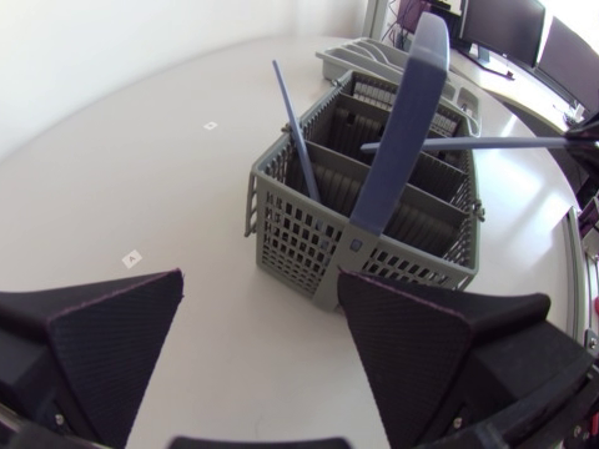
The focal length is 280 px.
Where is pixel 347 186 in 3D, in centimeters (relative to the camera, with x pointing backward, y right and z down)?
(-20.7, 3.6, -2.8)

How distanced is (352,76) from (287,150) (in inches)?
6.37

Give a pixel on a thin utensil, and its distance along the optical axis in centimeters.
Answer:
(296, 137), 19.5 centimeters

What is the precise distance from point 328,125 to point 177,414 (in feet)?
0.957

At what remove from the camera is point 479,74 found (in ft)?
2.912

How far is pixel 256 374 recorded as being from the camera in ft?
0.650

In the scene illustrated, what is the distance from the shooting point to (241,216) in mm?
290

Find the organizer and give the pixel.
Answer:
[372, 56]

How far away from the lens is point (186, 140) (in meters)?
0.356

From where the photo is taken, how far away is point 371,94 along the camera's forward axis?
0.297 m

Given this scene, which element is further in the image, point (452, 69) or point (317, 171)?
point (452, 69)

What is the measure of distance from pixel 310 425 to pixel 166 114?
0.454 m

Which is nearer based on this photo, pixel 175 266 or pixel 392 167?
pixel 392 167

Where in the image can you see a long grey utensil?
(458, 142)

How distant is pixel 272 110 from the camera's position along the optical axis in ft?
1.403

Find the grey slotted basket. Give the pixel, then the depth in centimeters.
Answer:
(372,237), 14.9 centimeters

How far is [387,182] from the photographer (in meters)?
0.124

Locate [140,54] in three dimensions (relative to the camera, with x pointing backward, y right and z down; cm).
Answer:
(-44.0, -32.1, -35.4)

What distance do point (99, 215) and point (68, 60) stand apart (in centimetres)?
34.1

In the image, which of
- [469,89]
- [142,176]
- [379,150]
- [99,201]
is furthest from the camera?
[469,89]

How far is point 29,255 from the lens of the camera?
0.209 meters
